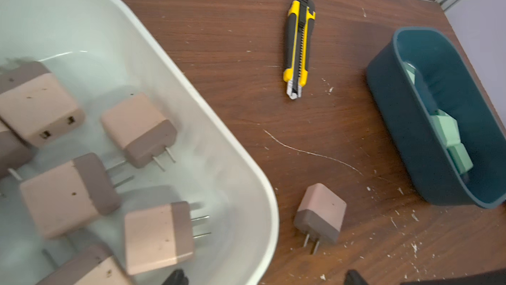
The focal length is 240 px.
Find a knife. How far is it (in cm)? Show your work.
Position in the image: (298, 45)
Edge pixels: (284, 46), (310, 49)
Size in pixels = √((310 - 284)² + (49 - 46)²) = 26 px
Actual size ≈ 3.6 cm
Depth = focal length × actual size / size in pixels = 240 × 3.6 / 26 = 33.2 cm
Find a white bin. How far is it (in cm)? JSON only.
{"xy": [238, 171], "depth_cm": 19.1}
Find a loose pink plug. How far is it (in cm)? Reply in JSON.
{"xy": [322, 214], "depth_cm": 23.5}
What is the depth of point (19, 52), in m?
0.19
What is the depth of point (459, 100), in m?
0.39
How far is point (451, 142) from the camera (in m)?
0.32
